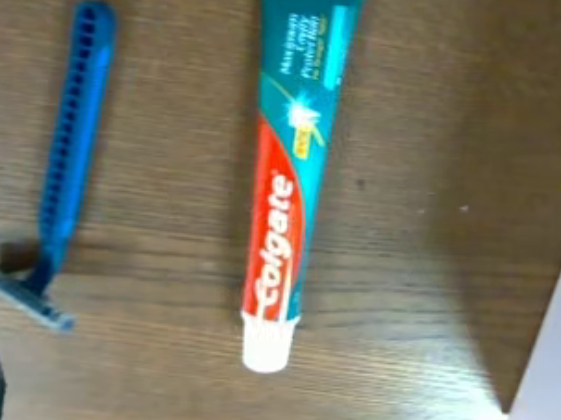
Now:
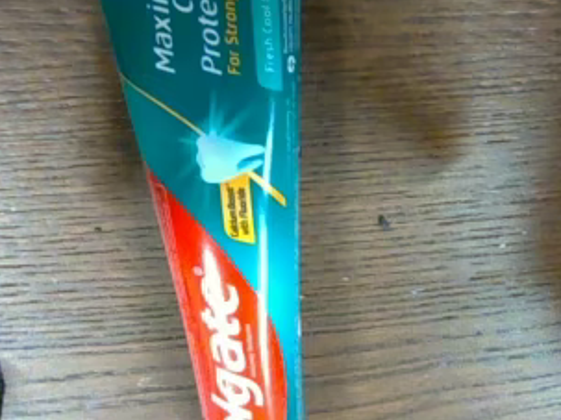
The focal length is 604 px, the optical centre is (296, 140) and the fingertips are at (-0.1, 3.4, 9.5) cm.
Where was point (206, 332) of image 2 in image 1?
[268, 208]
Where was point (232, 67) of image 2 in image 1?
[314, 76]
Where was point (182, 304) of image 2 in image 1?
[258, 193]
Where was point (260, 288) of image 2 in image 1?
[303, 186]
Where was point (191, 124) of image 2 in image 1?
[290, 98]
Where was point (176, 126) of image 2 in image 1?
[283, 98]
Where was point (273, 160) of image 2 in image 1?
[323, 121]
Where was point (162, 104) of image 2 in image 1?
[279, 86]
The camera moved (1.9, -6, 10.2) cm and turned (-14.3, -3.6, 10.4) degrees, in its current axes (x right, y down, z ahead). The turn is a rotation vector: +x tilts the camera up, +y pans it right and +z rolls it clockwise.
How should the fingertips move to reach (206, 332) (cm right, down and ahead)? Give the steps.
Same point in image 1: (268, 208)
Lens distortion: small
With the camera's turn undone = (268, 208) rotated by (14.3, 3.6, -10.4) degrees = (305, 58)
Shift in y = 58 − 332 = -274 px
Pixels from centre = 58 − 140 = -82 px
Depth = (focal length × move down − pixels from centre × move ahead) / shift = (604 × (-6) − (-82) × 10.2) / (-274) = (-3624 − (-836.4)) / (-274) = -2787.6 / (-274) = 10.2 cm
Right of the camera = (x − centre x) × depth / focal length = (206 − 296) × 10.2 / 604 = -1.5 cm
Down from the camera = (y − centre y) × depth / focal length = (332 − 140) × 10.2 / 604 = 3.2 cm
Offset = (right, down, depth) − fingertips = (-1.5, 3.2, 10.2) − (-0.1, 3.4, 9.5) = (-1.4, -0.2, 0.7) cm
Between the fingers? maybe
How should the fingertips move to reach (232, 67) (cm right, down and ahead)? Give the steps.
Same point in image 1: (314, 76)
Lens distortion: small
With the camera's turn undone = (314, 76) rotated by (14.3, 3.6, -10.4) degrees = (327, -90)
Shift in y = -90 − 67 = -157 px
Pixels from centre = -90 − 140 = -230 px
Depth = (focal length × move down − pixels from centre × move ahead) / shift = (604 × (-6) − (-230) × 10.2) / (-157) = (-3624 − (-2346)) / (-157) = -1278 / (-157) = 8.1 cm
Right of the camera = (x − centre x) × depth / focal length = (232 − 296) × 8.1 / 604 = -0.9 cm
Down from the camera = (y − centre y) × depth / focal length = (67 − 140) × 8.1 / 604 = -1.0 cm
Offset = (right, down, depth) − fingertips = (-0.9, -1.0, 8.1) − (-0.1, 3.4, 9.5) = (-0.8, -4.4, -1.4) cm
Between the fingers? no
